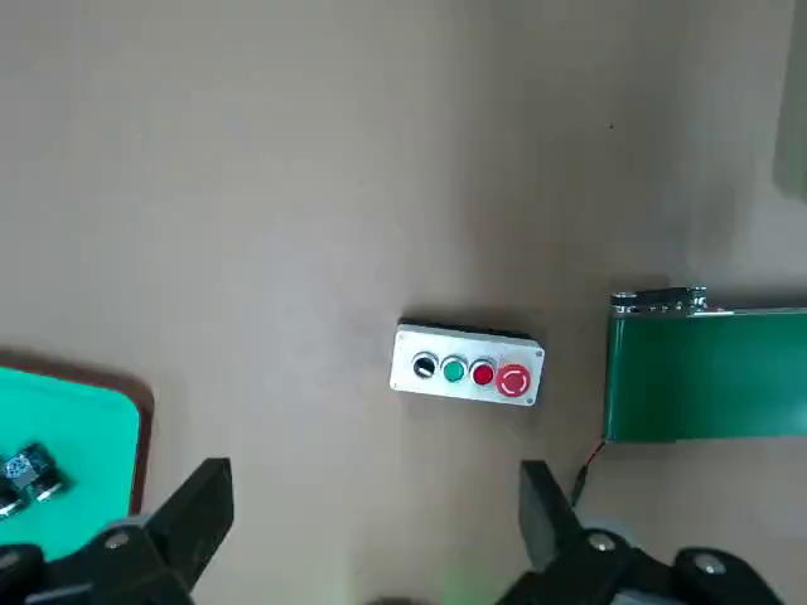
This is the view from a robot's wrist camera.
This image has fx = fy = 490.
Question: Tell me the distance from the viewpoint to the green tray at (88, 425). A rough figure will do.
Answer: approx. 25 inches

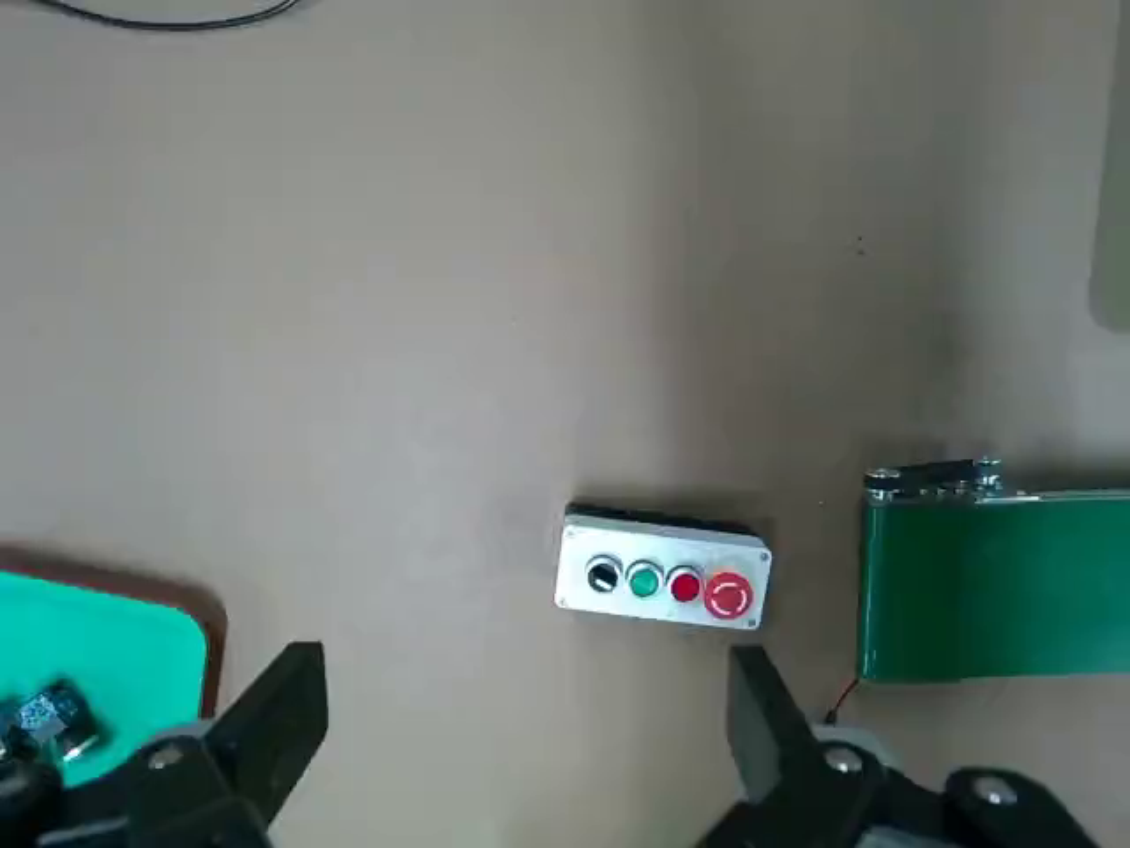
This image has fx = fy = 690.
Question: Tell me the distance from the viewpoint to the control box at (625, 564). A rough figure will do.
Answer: approx. 22 inches

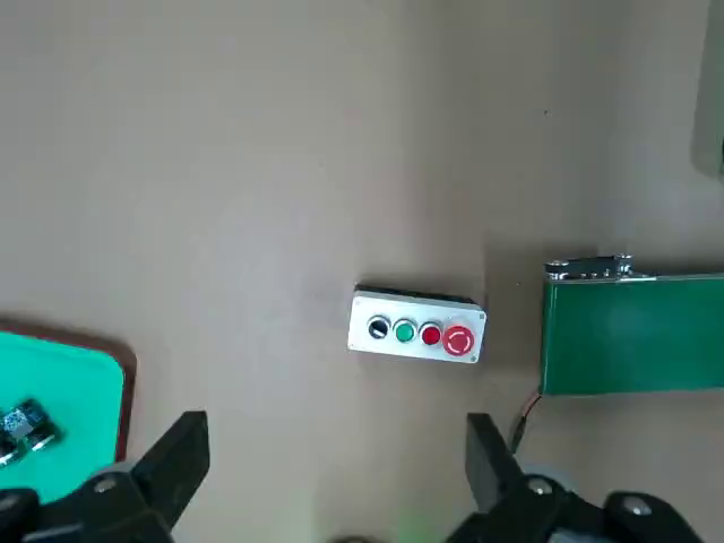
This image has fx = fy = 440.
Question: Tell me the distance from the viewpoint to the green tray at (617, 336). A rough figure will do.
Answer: approx. 22 inches

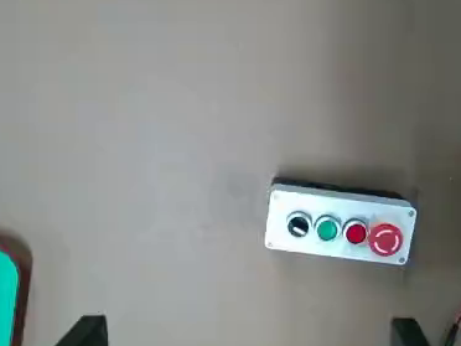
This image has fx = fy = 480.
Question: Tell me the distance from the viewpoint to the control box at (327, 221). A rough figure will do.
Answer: approx. 22 inches

